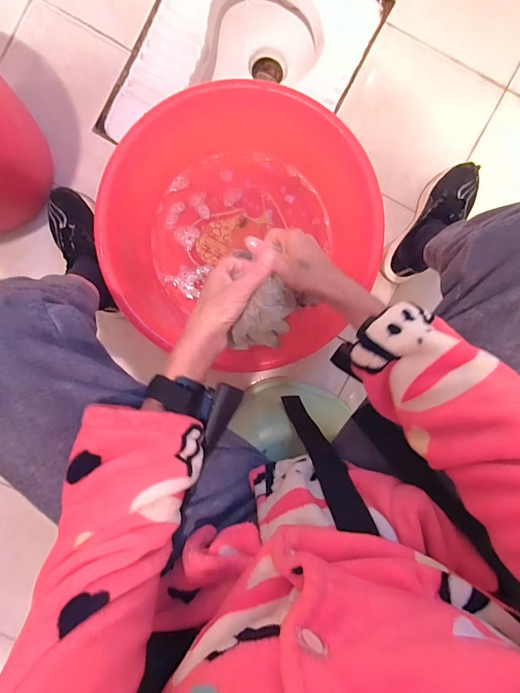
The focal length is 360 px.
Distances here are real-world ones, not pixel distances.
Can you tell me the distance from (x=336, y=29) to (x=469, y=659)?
0.99m

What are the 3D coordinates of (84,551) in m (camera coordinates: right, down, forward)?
(-0.131, 0.153, 0.274)

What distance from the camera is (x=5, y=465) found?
30.3 centimetres

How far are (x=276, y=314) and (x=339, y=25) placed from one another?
28.17 inches

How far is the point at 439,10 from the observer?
736mm

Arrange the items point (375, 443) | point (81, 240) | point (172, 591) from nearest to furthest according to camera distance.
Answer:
point (172, 591) → point (375, 443) → point (81, 240)

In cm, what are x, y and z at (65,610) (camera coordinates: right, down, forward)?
(-12.6, 17.1, 24.0)

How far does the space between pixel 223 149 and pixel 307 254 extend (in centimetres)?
43.2

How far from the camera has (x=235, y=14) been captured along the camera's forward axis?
0.80 metres

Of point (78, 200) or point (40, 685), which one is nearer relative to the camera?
point (40, 685)

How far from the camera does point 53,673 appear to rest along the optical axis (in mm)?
211

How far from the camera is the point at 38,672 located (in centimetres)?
21.2

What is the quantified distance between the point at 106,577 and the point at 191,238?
2.010 ft

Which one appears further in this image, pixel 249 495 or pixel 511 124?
pixel 511 124

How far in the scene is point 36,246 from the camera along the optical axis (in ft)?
2.39

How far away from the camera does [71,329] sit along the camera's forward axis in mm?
352

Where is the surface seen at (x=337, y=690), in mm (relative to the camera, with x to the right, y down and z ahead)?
(35, 155, 169)

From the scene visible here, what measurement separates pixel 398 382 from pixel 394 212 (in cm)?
55.5

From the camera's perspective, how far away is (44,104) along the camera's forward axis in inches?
27.16

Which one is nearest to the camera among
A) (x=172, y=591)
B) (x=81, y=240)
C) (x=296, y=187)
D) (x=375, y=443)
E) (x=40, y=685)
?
(x=40, y=685)

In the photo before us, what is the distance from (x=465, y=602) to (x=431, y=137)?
32.57 inches

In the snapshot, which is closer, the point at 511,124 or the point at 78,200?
the point at 78,200

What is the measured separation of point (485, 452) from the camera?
0.28m
